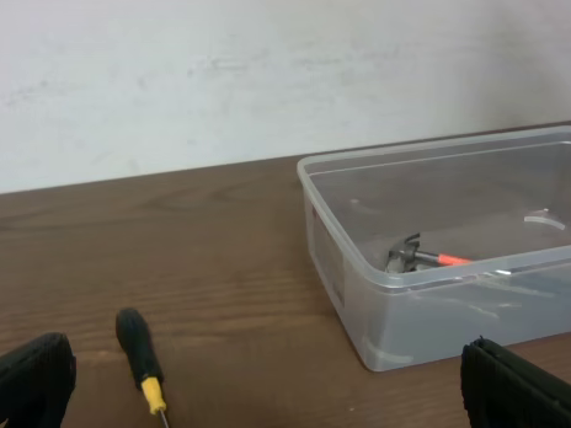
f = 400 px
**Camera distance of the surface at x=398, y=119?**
0.63 m from the camera.

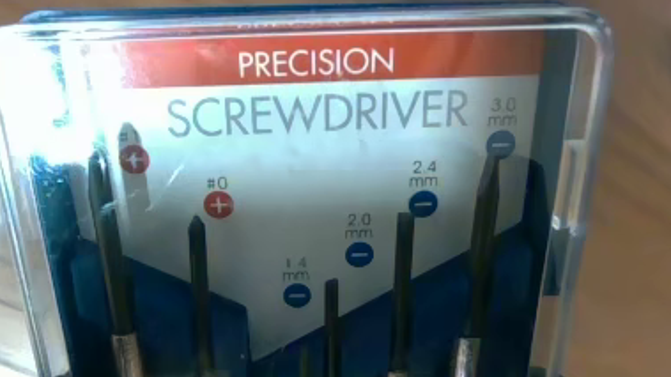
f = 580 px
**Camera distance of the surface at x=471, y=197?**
0.07 m from the camera.

